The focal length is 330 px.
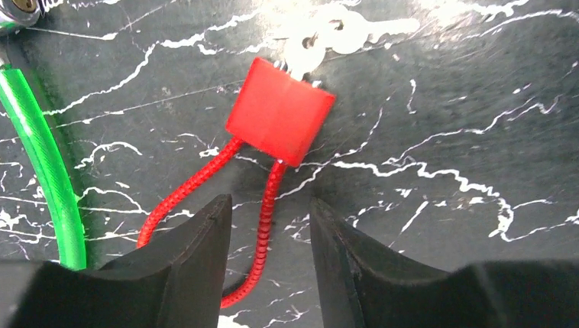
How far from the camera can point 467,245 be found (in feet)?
0.488

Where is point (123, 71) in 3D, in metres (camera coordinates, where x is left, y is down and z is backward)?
(0.075, -0.042, -0.144)

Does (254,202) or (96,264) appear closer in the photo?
(254,202)

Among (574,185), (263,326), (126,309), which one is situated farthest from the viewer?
(263,326)

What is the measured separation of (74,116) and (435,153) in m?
0.167

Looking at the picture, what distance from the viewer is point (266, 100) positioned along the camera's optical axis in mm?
123

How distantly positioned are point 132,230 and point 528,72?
0.625ft

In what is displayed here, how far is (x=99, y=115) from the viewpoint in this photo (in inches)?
6.02

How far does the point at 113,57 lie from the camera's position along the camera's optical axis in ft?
0.469

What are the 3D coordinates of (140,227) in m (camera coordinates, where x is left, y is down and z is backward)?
(0.078, 0.033, -0.170)

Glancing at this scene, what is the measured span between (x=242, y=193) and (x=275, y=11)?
8.0cm

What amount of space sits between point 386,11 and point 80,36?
0.131 metres

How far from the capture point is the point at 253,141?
130mm

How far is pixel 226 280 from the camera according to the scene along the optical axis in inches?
6.82

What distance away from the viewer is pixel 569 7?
0.117 metres

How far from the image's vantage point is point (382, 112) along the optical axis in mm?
136

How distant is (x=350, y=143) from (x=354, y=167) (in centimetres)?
1.1

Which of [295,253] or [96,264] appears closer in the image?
[295,253]

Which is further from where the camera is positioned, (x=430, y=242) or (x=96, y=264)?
(x=96, y=264)

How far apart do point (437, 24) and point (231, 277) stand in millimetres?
148

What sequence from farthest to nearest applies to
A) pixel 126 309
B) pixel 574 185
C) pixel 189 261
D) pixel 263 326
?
pixel 263 326, pixel 574 185, pixel 189 261, pixel 126 309

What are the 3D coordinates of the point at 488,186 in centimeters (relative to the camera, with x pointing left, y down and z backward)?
(-8.2, 0.9, -13.9)

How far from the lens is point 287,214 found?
15.6 centimetres
